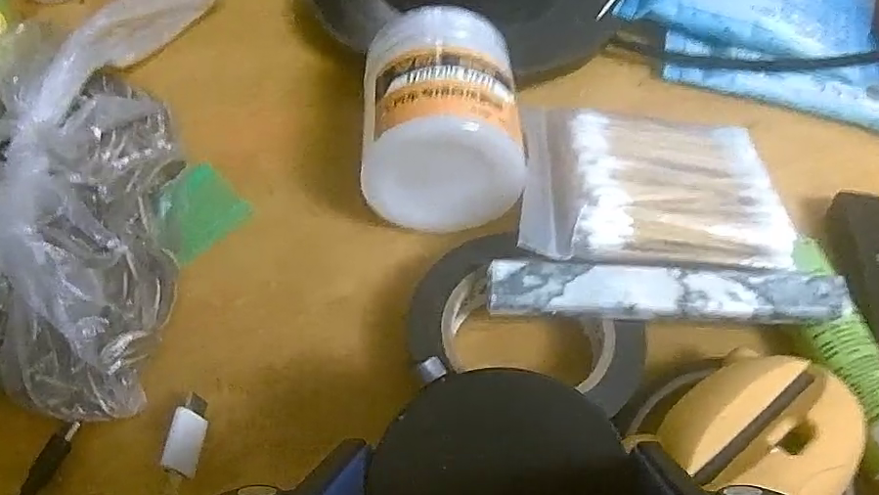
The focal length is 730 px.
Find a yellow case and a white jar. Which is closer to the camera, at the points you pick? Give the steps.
Yellow case: at (764, 431), depth: about 16.6 cm
White jar: at (441, 128), depth: about 19.9 cm
Comparison: 16.6 < 19.9
Answer: yellow case
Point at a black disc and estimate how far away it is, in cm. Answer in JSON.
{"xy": [500, 480], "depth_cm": 12.6}
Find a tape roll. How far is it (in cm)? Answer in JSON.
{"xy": [431, 314], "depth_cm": 20.3}
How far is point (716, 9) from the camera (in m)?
0.279
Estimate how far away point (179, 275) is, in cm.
21.7
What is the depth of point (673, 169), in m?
0.224
